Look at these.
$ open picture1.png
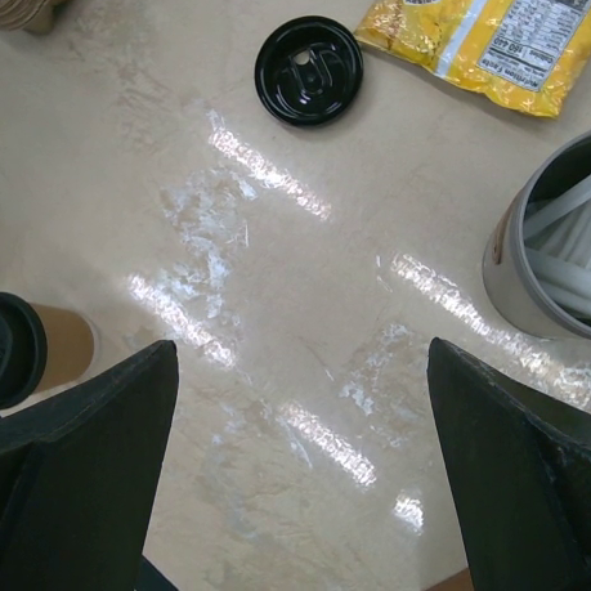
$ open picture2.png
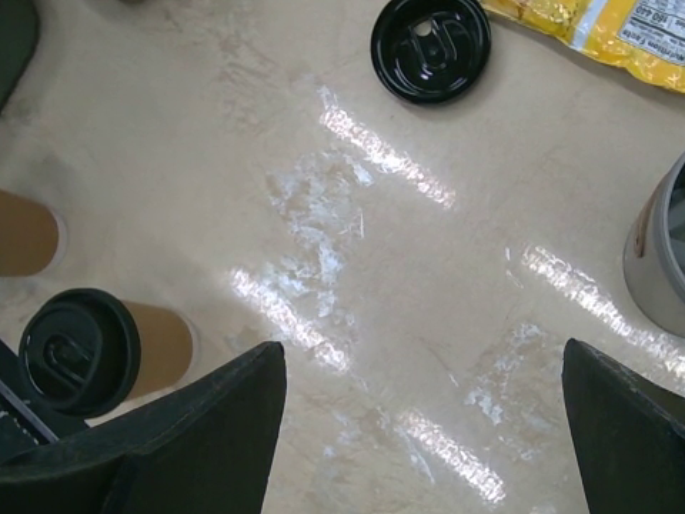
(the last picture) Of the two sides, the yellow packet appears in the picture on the right.
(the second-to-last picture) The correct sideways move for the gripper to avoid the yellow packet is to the left.
